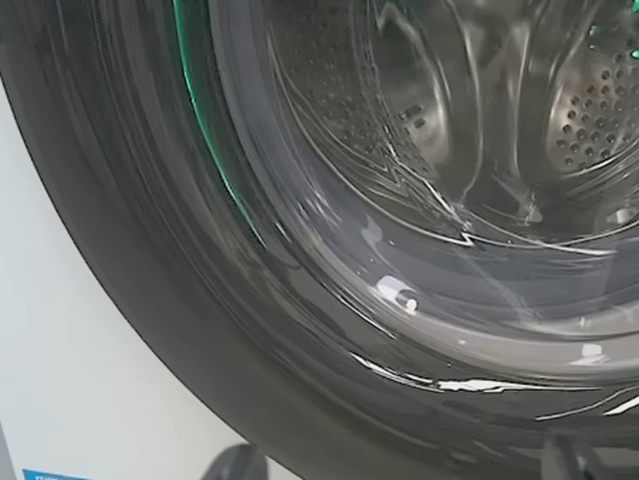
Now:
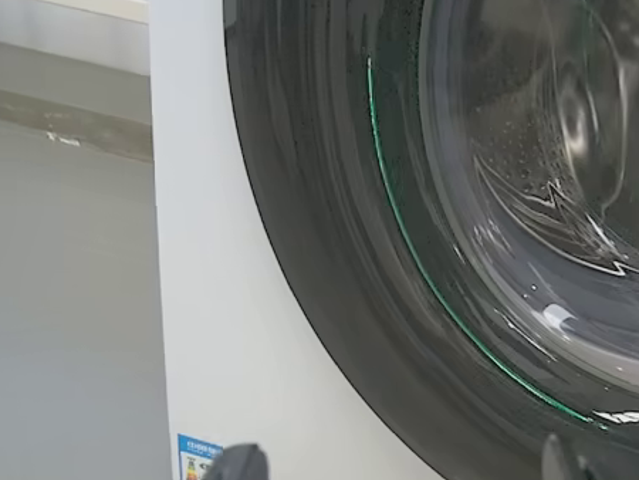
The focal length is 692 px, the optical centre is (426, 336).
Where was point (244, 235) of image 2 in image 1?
[58, 241]
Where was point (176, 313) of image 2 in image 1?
out of view
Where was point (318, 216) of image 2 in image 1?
[133, 212]
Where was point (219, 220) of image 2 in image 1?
[26, 227]
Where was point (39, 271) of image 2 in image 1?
out of view
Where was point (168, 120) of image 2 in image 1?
out of view
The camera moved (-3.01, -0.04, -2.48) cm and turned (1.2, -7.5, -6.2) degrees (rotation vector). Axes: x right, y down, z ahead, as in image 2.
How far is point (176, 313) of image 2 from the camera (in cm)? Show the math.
In image 1: out of view, so can't triangulate
Estimated depth ≈ 44.0 cm
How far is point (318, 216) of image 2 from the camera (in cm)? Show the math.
In image 1: (133, 212)
Lens distortion: small
Without the rotation = (133, 212) rotated by (-1.2, 7.5, 6.2) degrees = (249, 207)
Shift in x = 249 - 318 = -69 px
Pixels from centre = 249 - 426 = -177 px
Depth = (focal length * move right - pixels from centre * move ahead) / shift = (692 * (-3.01) - (-177) * (-2.48)) / (-69) = (-2082.92 - 438.96) / (-69) = -2521.88 / (-69) = 36.5 cm
